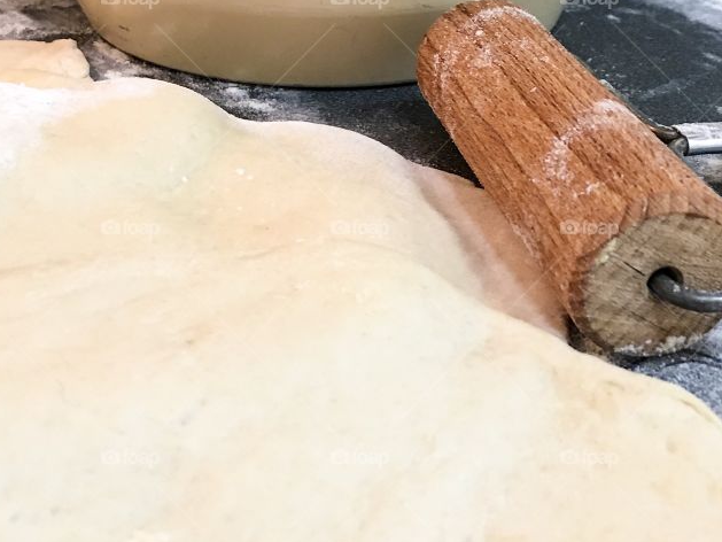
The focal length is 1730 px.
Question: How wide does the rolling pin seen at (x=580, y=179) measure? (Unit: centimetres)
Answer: 4.2 centimeters.

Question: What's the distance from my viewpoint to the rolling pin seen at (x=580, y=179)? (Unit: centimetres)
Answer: 43.2 centimeters.

